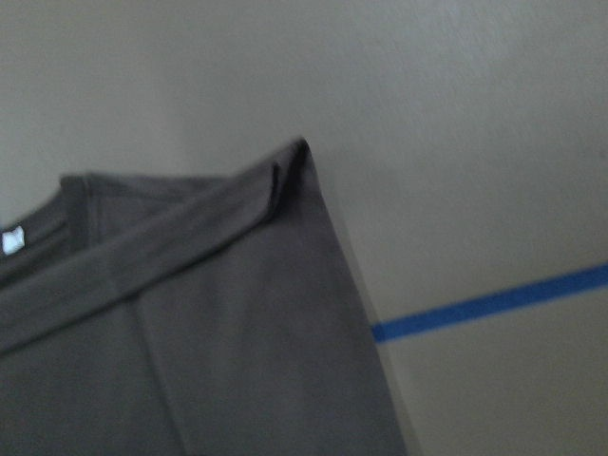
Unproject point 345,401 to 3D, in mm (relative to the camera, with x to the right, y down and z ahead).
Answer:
(20, 87, 219)

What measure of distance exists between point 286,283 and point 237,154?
8.1 cm

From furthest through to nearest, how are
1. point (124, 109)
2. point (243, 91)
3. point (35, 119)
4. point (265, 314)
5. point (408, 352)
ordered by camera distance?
point (35, 119), point (124, 109), point (243, 91), point (265, 314), point (408, 352)

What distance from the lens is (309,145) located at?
241 millimetres

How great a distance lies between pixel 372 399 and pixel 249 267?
0.305 feet

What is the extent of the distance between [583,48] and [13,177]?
1.166 feet

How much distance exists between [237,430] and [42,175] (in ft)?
0.708

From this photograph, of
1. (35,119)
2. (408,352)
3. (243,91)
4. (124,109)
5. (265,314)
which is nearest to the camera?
(408,352)

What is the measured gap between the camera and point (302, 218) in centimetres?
23.8

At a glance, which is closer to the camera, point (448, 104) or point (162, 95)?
point (448, 104)

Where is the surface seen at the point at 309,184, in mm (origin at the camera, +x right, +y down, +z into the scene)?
(2, -23, 238)

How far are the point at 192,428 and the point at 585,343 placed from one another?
0.202 metres

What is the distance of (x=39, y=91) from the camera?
0.311 m

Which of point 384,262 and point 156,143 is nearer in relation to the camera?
point 384,262

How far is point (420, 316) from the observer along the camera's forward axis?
0.703 feet

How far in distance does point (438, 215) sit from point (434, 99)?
59 millimetres

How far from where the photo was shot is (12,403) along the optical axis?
288 mm

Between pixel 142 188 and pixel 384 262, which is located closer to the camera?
pixel 384 262

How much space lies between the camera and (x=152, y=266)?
263 mm

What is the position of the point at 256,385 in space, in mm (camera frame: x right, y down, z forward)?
(-26, 85, 234)

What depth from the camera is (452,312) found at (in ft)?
0.688

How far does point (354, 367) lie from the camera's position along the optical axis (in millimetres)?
219

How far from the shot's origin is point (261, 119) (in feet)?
0.827
